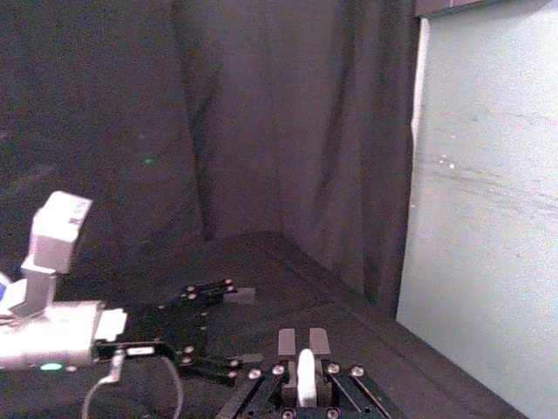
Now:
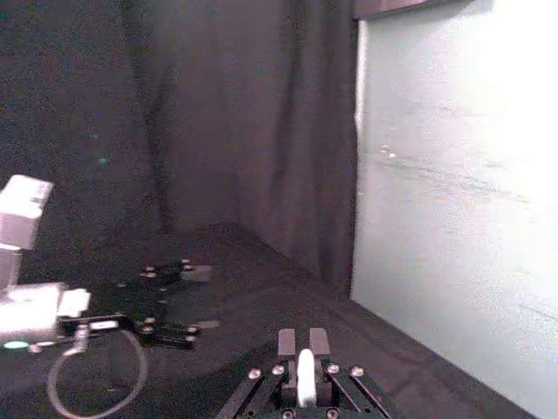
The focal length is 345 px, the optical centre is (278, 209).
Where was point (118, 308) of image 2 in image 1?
[156, 333]
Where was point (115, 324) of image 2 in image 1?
[152, 350]
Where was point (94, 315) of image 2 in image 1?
[131, 340]
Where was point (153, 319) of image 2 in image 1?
[193, 349]
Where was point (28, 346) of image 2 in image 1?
[64, 367]
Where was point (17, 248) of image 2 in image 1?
[53, 271]
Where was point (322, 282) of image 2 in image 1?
[369, 304]
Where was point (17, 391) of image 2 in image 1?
[55, 402]
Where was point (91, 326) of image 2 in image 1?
[128, 351]
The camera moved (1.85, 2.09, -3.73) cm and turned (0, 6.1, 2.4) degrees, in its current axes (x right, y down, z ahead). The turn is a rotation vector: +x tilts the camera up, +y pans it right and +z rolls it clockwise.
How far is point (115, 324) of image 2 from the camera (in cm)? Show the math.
Match in image 1: (152, 350)
Lens distortion: small
Corrected for the turn = (152, 350) rotated by (0, -6.1, -2.4) degrees = (115, 363)
Shift in y = 363 − 324 = 39 px
Pixels from centre = 363 − 209 = 154 px
Depth = (focal length × move down − pixels from centre × move ahead) ÷ shift = (345 × 2.09 − 154 × (-3.73)) ÷ 39 = (721.05 − (-574.42)) ÷ 39 = 1295.47 ÷ 39 = 33.2 cm
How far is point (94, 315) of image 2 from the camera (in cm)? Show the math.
Match in image 1: (131, 340)
Lens distortion: small
Corrected for the turn = (131, 340) rotated by (0, -6.1, -2.4) degrees = (91, 354)
Shift in y = 354 − 315 = 39 px
Pixels from centre = 354 − 209 = 145 px
Depth = (focal length × move down − pixels from centre × move ahead) ÷ shift = (345 × 2.09 − 145 × (-3.73)) ÷ 39 = (721.05 − (-540.85)) ÷ 39 = 1261.9 ÷ 39 = 32.4 cm
